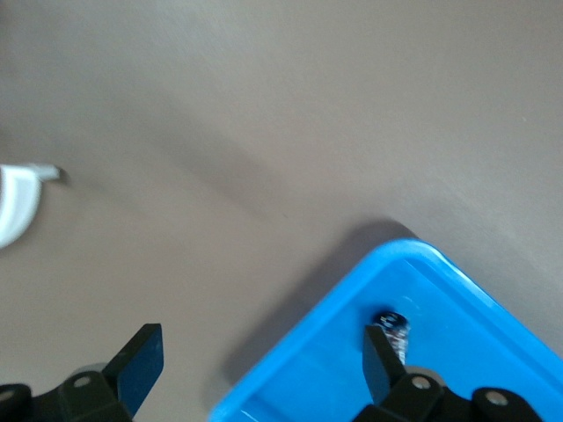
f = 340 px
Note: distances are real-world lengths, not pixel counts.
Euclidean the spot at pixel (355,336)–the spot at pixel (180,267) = 17 centimetres
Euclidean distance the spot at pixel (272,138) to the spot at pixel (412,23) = 13 centimetres
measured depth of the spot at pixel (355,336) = 30 centimetres
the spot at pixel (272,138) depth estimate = 27 centimetres
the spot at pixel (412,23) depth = 24 centimetres
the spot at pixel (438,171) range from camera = 27 centimetres
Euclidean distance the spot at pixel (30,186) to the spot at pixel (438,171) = 33 centimetres
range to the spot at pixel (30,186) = 27 centimetres
